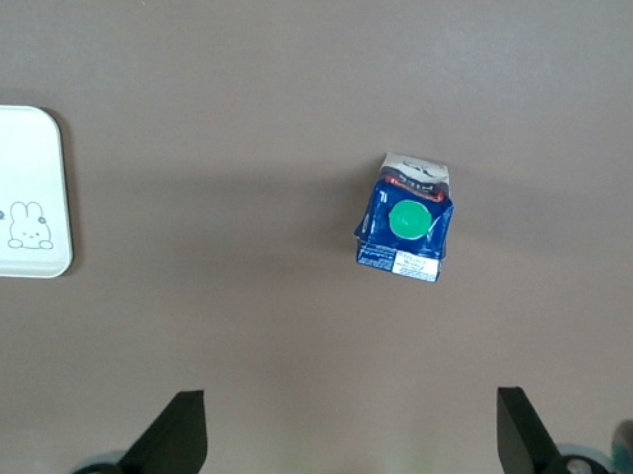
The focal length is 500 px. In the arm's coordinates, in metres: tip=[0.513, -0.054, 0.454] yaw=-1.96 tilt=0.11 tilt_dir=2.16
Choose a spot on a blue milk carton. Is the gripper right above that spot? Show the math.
Blue milk carton: pixel (402, 230)
Spot straight below the gripper: (386, 224)
Offset right in the image ≈ 0.013 m
Offset up in the image ≈ -0.005 m
Image right, in the arm's axes = (cos(yaw), sin(yaw)) = (cos(-1.96), sin(-1.96)) = (-0.379, -0.925)
Image up, in the arm's axes = (-sin(yaw), cos(yaw)) = (0.925, -0.379)
Move = offset right · image right + offset up · image up = 0.013 · (-0.379, -0.925) + (-0.005) · (0.925, -0.379) = (-0.010, -0.010) m
New position = tip + move = (0.513, -0.054) + (-0.010, -0.010) = (0.503, -0.064) m
Distance to move = √((-0.010)² + (-0.010)²) = 0.014 m
Lined up (within 0.02 m)? 0.014 < 0.02, so yes
